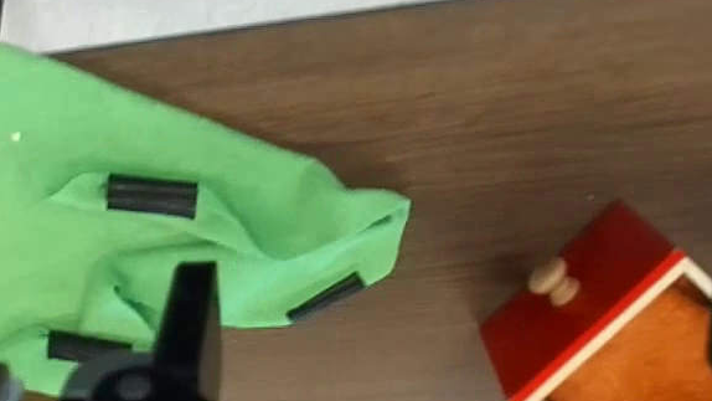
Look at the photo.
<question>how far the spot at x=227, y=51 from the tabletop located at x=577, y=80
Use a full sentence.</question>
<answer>Measured in 3D, the distance from the spot at x=227, y=51 to the tabletop located at x=577, y=80 is 18.7 centimeters.</answer>
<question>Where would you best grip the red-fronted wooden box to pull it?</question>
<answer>By its round wooden knob</answer>
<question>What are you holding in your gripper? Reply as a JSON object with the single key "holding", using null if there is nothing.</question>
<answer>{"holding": null}</answer>
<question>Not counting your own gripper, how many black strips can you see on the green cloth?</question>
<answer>Three</answer>
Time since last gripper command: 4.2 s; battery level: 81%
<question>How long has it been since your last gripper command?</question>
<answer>4.2 s</answer>
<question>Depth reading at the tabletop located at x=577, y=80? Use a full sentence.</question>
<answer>The tabletop located at x=577, y=80 is at a depth of 49.3 centimeters.</answer>
